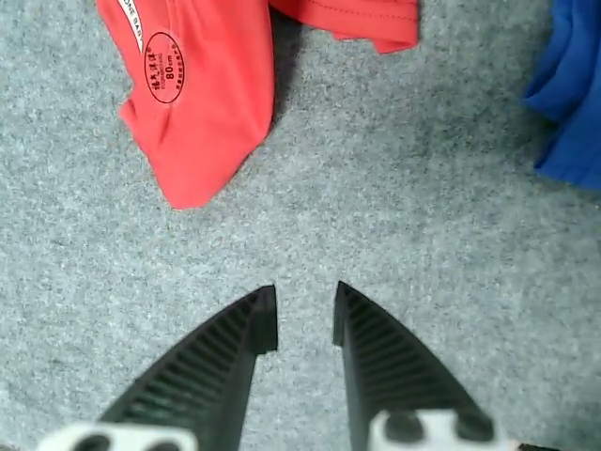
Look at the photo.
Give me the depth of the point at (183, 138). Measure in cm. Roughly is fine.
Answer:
Somewhere near 22 cm.
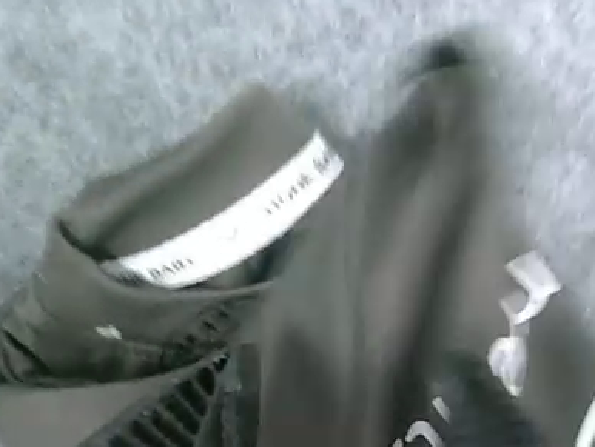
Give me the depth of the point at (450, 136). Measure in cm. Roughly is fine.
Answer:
Somewhere near 17 cm.
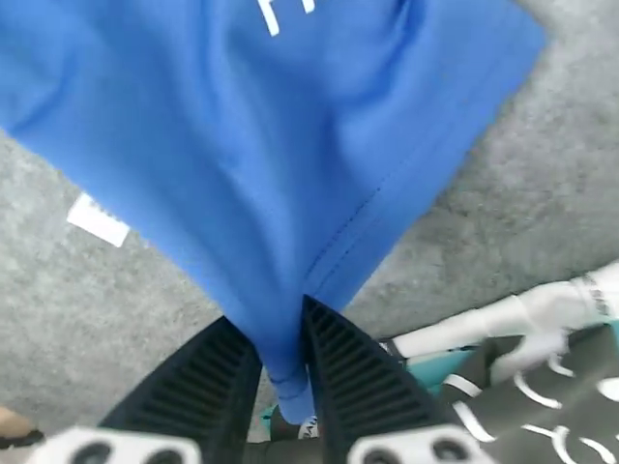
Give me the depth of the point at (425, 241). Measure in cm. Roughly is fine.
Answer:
Somewhere near 19 cm.
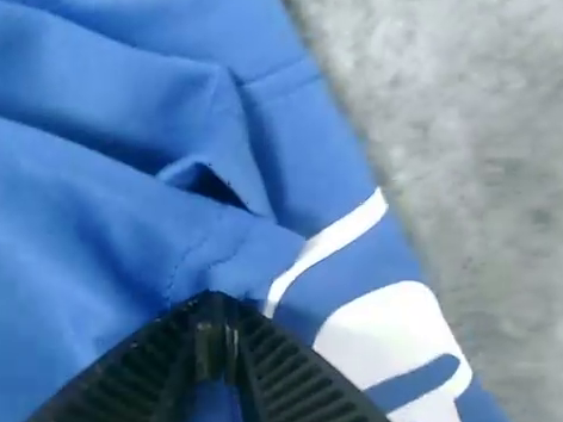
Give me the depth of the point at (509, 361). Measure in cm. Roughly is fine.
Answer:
Somewhere near 14 cm.
